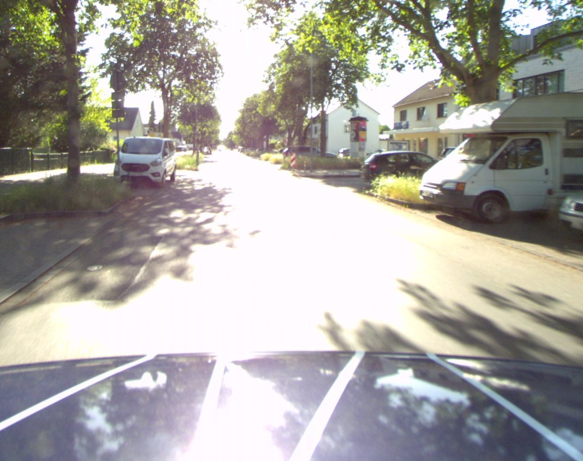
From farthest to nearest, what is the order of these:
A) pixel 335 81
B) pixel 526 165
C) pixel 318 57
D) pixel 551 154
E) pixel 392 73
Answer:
pixel 335 81 > pixel 318 57 > pixel 392 73 > pixel 526 165 > pixel 551 154

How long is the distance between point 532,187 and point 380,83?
27.3 feet

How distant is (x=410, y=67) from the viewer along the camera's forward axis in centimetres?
1429

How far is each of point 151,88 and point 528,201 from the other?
25137 mm

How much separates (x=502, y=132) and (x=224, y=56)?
1773cm

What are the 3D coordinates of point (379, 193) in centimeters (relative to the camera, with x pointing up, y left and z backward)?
(121, -261, -1311)

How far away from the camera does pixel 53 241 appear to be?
6874 millimetres

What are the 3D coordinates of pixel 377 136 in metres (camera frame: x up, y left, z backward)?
(16.56, -14.52, -72.14)

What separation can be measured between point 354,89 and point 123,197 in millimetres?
22324

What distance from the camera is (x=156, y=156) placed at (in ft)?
48.4

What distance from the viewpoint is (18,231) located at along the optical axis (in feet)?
23.9

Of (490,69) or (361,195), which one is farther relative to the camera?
(361,195)

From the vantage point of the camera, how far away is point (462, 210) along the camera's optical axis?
9233 millimetres

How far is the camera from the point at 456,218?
35.4ft

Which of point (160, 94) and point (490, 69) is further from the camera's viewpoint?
point (160, 94)

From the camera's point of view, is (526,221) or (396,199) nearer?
(526,221)

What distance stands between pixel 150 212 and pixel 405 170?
10031mm

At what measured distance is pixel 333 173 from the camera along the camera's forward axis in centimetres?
2514

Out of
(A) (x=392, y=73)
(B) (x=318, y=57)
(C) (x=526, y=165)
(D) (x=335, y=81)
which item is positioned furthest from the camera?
(D) (x=335, y=81)

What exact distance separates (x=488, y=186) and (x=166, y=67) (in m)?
22.5

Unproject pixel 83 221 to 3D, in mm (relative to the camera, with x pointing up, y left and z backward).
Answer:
(148, 4592, -8398)

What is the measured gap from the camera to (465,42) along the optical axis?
512 inches

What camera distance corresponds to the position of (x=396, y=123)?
43852 mm
